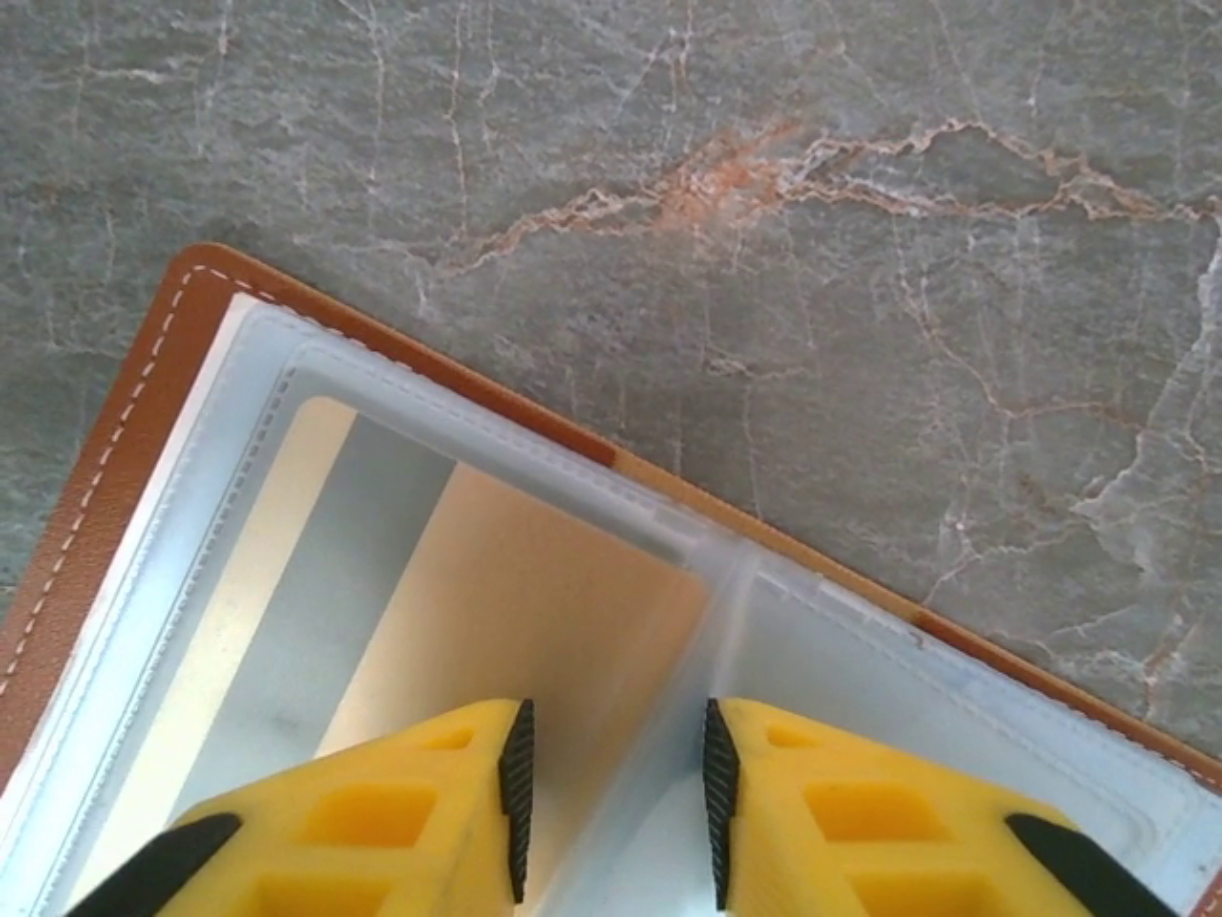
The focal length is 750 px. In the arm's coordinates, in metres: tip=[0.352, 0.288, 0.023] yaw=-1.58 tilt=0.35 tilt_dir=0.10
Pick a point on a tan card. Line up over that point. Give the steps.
Tan card: at (516, 612)
Spot straight below the gripper: (623, 716)
Offset right in the image ≈ -0.014 m
Offset up in the image ≈ 0.013 m
Image right, in the arm's axes = (cos(yaw), sin(yaw)) = (cos(-1.58), sin(-1.58)) = (-0.009, -1.000)
Image up, in the arm's axes = (-sin(yaw), cos(yaw)) = (1.000, -0.009)
Move = offset right × image right + offset up × image up = -0.014 × (-0.009, -1.000) + 0.013 × (1.000, -0.009) = (0.013, 0.014) m
Target = tip + move = (0.352, 0.288) + (0.013, 0.014) = (0.365, 0.302) m
Distance to move = √(0.013² + 0.014²) = 0.019 m
Already lined up (within 0.02 m)? 0.019 < 0.02, so yes
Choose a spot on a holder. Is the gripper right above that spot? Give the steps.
Holder: at (115, 459)
Spot straight below the gripper: (623, 716)
Offset right in the image ≈ -0.065 m
Offset up in the image ≈ 0.033 m
Image right, in the arm's axes = (cos(yaw), sin(yaw)) = (cos(-1.58), sin(-1.58)) = (-0.009, -1.000)
Image up, in the arm's axes = (-sin(yaw), cos(yaw)) = (1.000, -0.009)
Move = offset right × image right + offset up × image up = -0.065 × (-0.009, -1.000) + 0.033 × (1.000, -0.009) = (0.034, 0.065) m
Target = tip + move = (0.352, 0.288) + (0.034, 0.065) = (0.386, 0.353) m
Distance to move = √(0.034² + 0.065²) = 0.073 m
Lined up (within 0.02 m)? 0.073 ≥ 0.02, so no
